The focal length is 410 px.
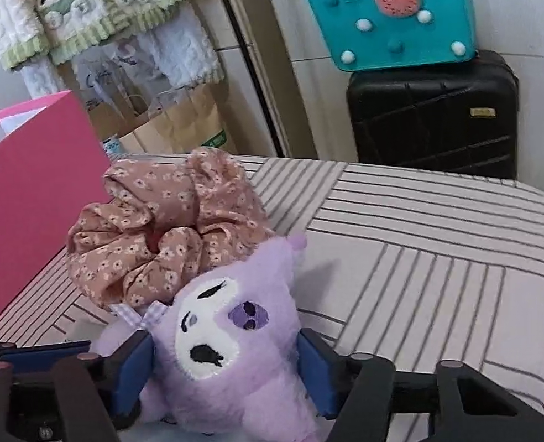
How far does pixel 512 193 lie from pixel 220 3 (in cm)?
112.0

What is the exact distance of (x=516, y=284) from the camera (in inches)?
7.22

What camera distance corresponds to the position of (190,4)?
3.675 ft

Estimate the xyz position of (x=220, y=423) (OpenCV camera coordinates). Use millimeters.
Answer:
(-16, 70, 129)

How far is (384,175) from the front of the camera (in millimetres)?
283

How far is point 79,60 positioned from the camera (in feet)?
4.383

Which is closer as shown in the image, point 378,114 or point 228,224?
point 228,224

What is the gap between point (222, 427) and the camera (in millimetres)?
131

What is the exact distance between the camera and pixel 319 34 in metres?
0.944

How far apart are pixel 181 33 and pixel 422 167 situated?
2.645ft

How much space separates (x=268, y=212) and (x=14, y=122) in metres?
0.328

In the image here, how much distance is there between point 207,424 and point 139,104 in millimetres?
1610

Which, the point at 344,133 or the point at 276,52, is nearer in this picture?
the point at 344,133

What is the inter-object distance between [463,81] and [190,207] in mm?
661

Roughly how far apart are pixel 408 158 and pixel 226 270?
72.8 cm

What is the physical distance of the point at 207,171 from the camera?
0.705 feet

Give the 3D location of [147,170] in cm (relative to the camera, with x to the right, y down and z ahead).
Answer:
(-6.3, -2.7, 20.4)

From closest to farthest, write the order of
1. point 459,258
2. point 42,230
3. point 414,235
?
point 459,258, point 414,235, point 42,230

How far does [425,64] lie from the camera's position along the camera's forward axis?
715mm

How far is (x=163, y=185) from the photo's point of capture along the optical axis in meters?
0.200

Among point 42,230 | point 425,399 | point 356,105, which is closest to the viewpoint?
point 425,399

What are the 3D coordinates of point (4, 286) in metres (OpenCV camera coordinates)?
(-0.212, 0.050, 0.276)
